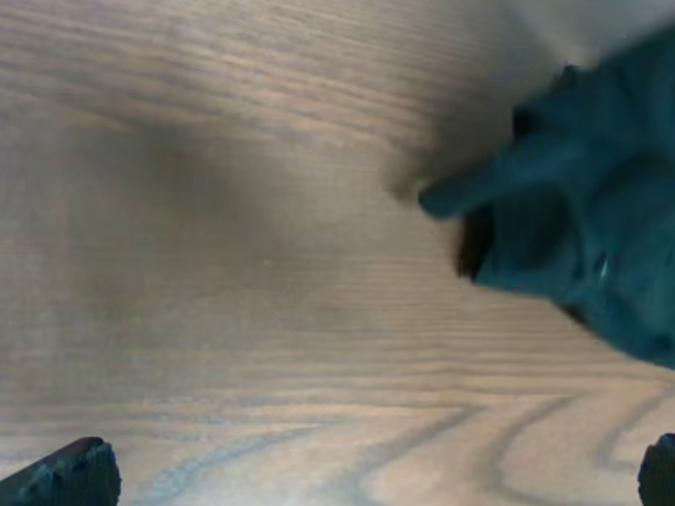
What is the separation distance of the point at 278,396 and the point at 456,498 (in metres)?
0.128

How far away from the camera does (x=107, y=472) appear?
96mm

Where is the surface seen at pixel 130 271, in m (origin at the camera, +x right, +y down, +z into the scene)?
(-0.113, 0.011, 0.317)

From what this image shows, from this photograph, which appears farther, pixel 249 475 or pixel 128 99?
pixel 128 99

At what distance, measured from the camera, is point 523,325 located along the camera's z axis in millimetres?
389

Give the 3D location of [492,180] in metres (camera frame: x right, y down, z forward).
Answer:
(0.099, -0.046, 0.350)

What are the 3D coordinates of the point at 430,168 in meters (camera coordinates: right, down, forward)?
(0.068, -0.061, 0.405)

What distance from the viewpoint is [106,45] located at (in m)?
0.353

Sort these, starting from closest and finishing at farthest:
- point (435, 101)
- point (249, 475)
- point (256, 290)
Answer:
1. point (249, 475)
2. point (256, 290)
3. point (435, 101)

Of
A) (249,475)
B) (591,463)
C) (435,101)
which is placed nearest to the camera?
(249,475)

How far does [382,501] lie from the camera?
32.1 centimetres

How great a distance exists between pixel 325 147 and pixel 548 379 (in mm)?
223

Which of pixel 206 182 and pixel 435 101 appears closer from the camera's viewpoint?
pixel 206 182

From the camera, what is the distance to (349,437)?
32.7 cm

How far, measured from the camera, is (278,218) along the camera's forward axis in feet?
1.165

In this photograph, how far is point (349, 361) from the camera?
0.341 meters

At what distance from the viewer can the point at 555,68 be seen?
1.578ft

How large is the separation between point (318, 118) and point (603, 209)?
0.194 m

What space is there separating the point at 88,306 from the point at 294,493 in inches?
5.87

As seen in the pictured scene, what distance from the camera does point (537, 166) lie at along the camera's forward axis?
13.11 inches

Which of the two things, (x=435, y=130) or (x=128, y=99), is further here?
(x=435, y=130)

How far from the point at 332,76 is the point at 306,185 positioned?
3.48 inches

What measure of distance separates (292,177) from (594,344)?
0.254 m
